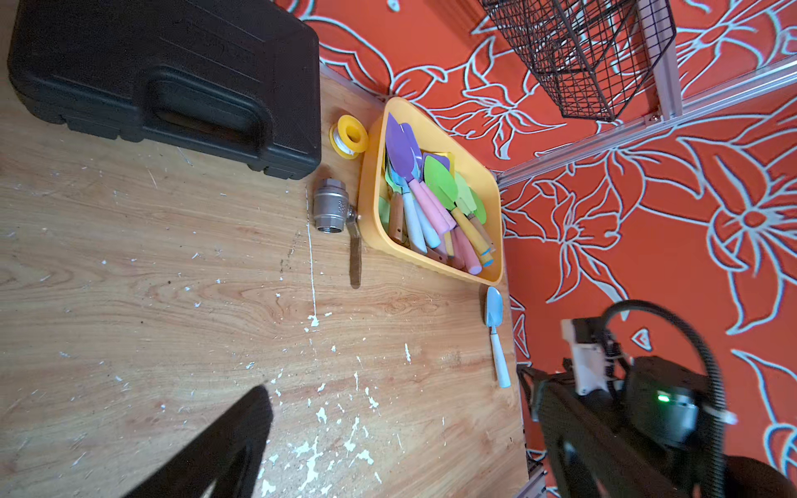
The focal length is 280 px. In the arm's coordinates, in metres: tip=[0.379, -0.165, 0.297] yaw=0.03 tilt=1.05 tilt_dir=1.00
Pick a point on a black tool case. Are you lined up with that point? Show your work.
Black tool case: pixel (164, 82)
Going straight down, the gripper lands at: (211, 362)
Offset right in the image ~ -0.091 m
Offset up in the image ~ 0.226 m
Image right, in the arm's axes = (cos(yaw), sin(yaw)) = (cos(0.03), sin(0.03)) = (1.000, 0.030)
Image up, in the arm's axes = (-sin(yaw), cos(yaw)) = (-0.030, 1.000)
Move = offset right * image right + offset up * image up = -0.091 * (1.000, 0.030) + 0.226 * (-0.030, 1.000) = (-0.098, 0.223) m
Goal = tip + move = (0.379, -0.165) + (-0.098, 0.223) = (0.281, 0.058) m
Distance to move = sqrt((-0.098)**2 + 0.223**2) = 0.244 m
Lined up (within 0.02 m)? 0.244 >= 0.02, so no
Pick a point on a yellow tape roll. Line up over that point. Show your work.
Yellow tape roll: pixel (348, 135)
Going straight down, the gripper lands at: (211, 362)
Offset right in the image ~ 0.129 m
Offset up in the image ~ 0.318 m
Image right, in the arm's axes = (cos(yaw), sin(yaw)) = (cos(0.03), sin(0.03)) = (1.000, 0.030)
Image up, in the arm's axes = (-sin(yaw), cos(yaw)) = (-0.030, 1.000)
Move = offset right * image right + offset up * image up = 0.129 * (1.000, 0.030) + 0.318 * (-0.030, 1.000) = (0.119, 0.322) m
Goal = tip + move = (0.379, -0.165) + (0.119, 0.322) = (0.498, 0.157) m
Distance to move = sqrt(0.119**2 + 0.322**2) = 0.343 m
Lined up to begin with (within 0.02 m)? 0.343 >= 0.02, so no
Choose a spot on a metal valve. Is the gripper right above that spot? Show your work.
Metal valve: pixel (331, 206)
Going straight down, the gripper lands at: (211, 362)
Offset right in the image ~ 0.092 m
Offset up in the image ~ 0.175 m
Image right, in the arm's axes = (cos(yaw), sin(yaw)) = (cos(0.03), sin(0.03)) = (1.000, 0.030)
Image up, in the arm's axes = (-sin(yaw), cos(yaw)) = (-0.030, 1.000)
Move = offset right * image right + offset up * image up = 0.092 * (1.000, 0.030) + 0.175 * (-0.030, 1.000) = (0.087, 0.178) m
Goal = tip + move = (0.379, -0.165) + (0.087, 0.178) = (0.466, 0.013) m
Distance to move = sqrt(0.087**2 + 0.178**2) = 0.198 m
Lined up (within 0.02 m)? 0.198 >= 0.02, so no
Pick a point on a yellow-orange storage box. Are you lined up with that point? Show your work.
Yellow-orange storage box: pixel (370, 194)
Going straight down, the gripper lands at: (211, 362)
Offset right in the image ~ 0.142 m
Offset up in the image ~ 0.205 m
Image right, in the arm's axes = (cos(yaw), sin(yaw)) = (cos(0.03), sin(0.03)) = (1.000, 0.030)
Image up, in the arm's axes = (-sin(yaw), cos(yaw)) = (-0.030, 1.000)
Move = offset right * image right + offset up * image up = 0.142 * (1.000, 0.030) + 0.205 * (-0.030, 1.000) = (0.136, 0.209) m
Goal = tip + move = (0.379, -0.165) + (0.136, 0.209) = (0.515, 0.044) m
Distance to move = sqrt(0.136**2 + 0.209**2) = 0.249 m
Lined up (within 0.02 m)? 0.249 >= 0.02, so no
